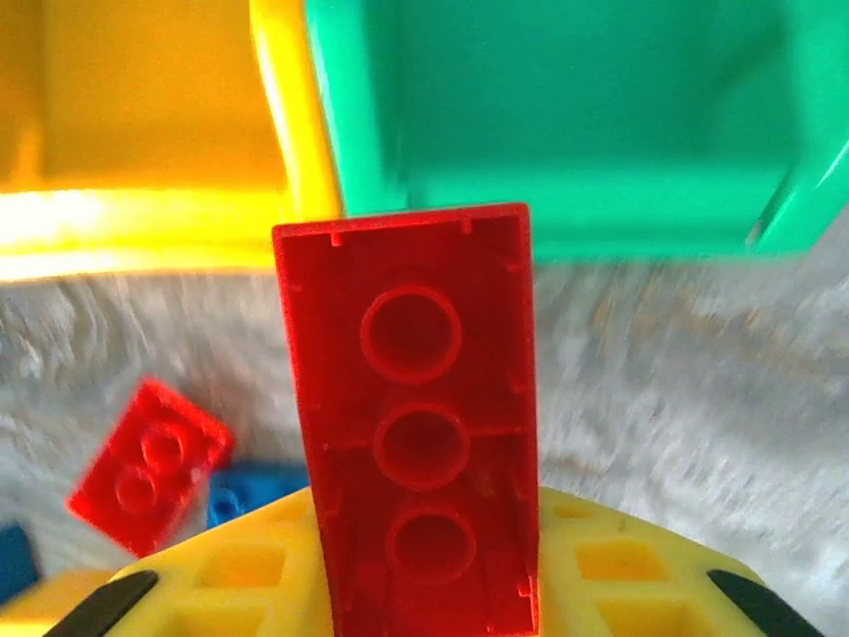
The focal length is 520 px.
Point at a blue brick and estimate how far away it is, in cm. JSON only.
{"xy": [243, 487], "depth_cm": 15.7}
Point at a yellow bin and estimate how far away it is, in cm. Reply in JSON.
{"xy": [146, 159], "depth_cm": 17.3}
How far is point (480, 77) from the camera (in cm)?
16.7
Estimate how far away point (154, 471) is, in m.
0.16
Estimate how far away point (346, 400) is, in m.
0.07
